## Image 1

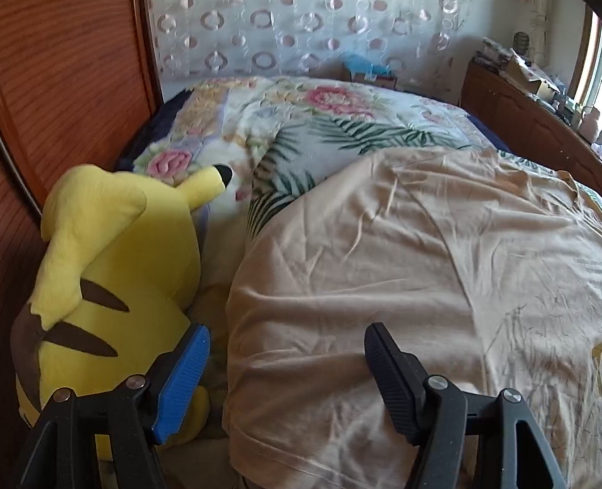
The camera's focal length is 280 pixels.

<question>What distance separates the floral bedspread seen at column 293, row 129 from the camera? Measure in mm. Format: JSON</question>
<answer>{"answer_mm": 247}</answer>
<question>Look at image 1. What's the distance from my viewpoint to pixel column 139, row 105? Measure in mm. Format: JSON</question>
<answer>{"answer_mm": 752}</answer>
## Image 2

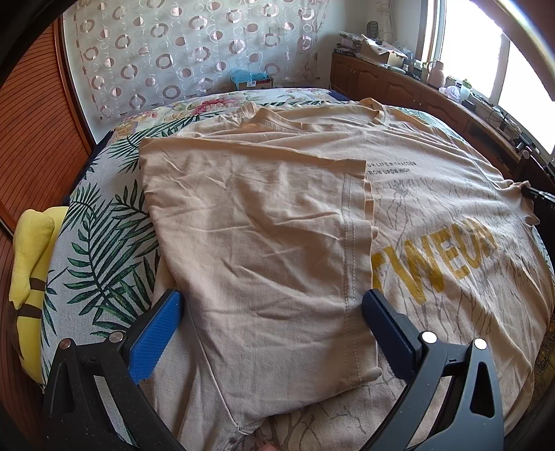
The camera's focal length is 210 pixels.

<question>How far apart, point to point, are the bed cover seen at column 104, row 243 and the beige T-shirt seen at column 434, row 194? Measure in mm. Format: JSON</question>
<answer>{"answer_mm": 295}</answer>
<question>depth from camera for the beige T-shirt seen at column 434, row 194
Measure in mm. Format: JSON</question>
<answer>{"answer_mm": 160}</answer>
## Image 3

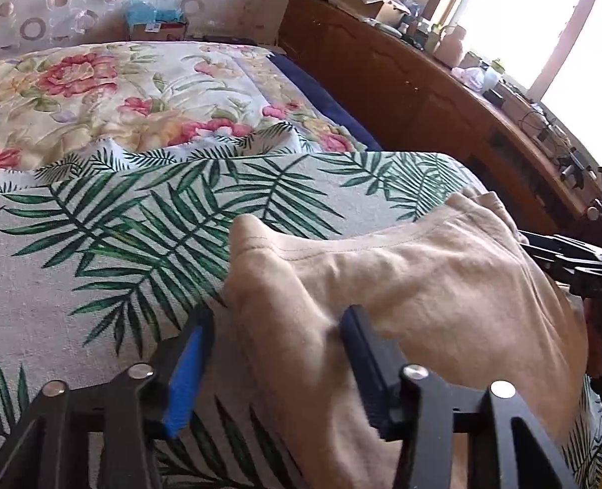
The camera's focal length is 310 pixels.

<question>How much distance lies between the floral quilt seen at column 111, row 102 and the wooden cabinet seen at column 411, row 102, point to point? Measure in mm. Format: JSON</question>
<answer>{"answer_mm": 1148}</answer>
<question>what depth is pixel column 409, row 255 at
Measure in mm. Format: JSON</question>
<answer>{"answer_mm": 154}</answer>
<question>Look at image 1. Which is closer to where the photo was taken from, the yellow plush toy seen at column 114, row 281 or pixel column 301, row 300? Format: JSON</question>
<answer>{"answer": "pixel column 301, row 300"}</answer>
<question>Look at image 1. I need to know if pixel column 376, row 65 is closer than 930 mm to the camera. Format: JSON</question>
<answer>{"answer": false}</answer>
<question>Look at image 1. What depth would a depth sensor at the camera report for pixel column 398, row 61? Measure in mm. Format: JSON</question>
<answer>{"answer_mm": 1534}</answer>
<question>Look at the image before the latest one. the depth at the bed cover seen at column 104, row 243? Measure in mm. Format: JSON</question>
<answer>{"answer_mm": 133}</answer>
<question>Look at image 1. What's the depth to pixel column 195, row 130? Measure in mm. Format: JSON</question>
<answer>{"answer_mm": 676}</answer>
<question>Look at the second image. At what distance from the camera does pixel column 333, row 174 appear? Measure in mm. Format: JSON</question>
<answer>{"answer_mm": 168}</answer>
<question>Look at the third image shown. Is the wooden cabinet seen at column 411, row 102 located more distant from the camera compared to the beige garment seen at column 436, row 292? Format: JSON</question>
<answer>{"answer": true}</answer>
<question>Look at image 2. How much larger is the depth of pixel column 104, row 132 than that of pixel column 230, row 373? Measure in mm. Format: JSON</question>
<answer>{"answer_mm": 1276}</answer>
